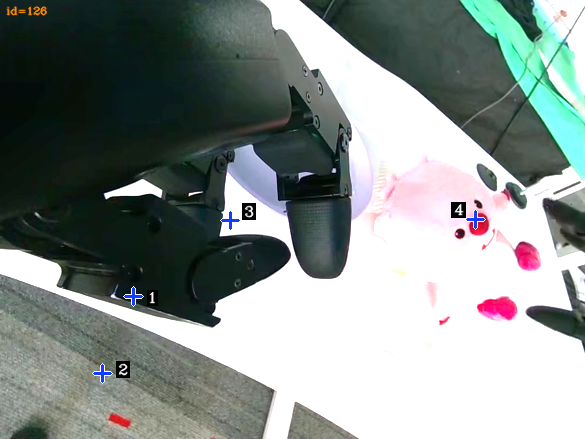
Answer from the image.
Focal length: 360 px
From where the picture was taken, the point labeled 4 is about 336 mm away.
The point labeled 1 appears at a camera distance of 82 mm.
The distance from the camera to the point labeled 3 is 297 mm.
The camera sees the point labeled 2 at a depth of 768 mm.
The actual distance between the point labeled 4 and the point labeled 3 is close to 224 mm.
